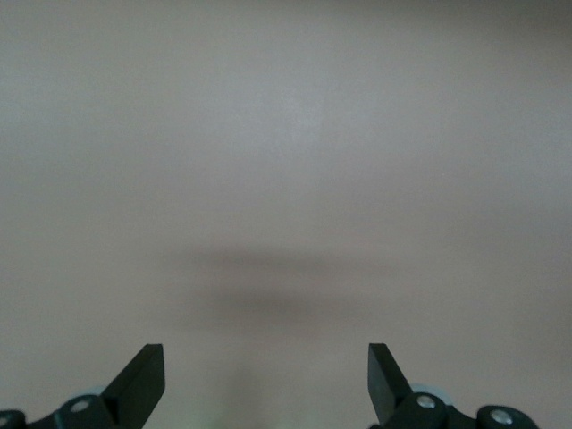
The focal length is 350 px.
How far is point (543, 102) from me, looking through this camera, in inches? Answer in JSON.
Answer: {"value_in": 23.1}
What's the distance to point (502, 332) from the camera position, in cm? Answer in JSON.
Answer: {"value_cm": 64.2}
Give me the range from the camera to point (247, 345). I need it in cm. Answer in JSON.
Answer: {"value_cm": 65.4}
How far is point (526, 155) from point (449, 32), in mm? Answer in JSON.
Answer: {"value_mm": 251}
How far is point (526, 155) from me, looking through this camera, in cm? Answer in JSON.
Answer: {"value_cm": 60.0}
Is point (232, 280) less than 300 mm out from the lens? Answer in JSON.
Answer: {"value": false}
